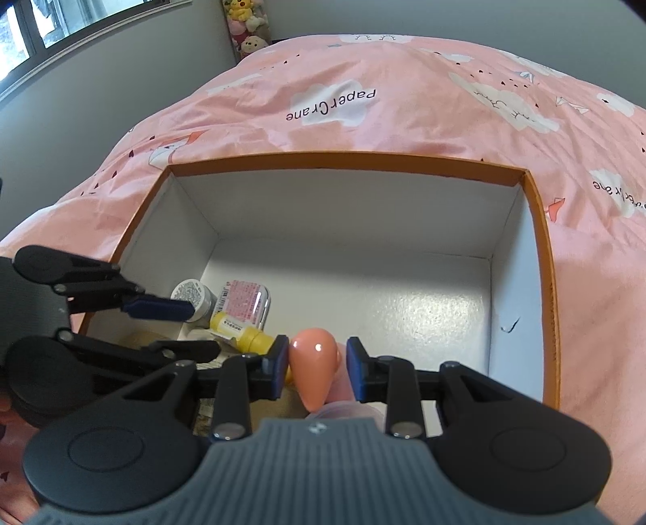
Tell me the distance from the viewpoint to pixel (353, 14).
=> about 134.7 cm
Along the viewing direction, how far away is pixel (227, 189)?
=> about 25.6 cm
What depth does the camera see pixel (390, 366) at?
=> about 9.6 cm
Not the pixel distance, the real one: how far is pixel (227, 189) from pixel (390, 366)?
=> about 21.8 cm
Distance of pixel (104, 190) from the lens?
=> about 38.2 cm
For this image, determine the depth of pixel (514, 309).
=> about 17.6 cm
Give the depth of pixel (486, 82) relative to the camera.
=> about 48.6 cm
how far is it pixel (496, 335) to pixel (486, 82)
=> about 58.3 cm
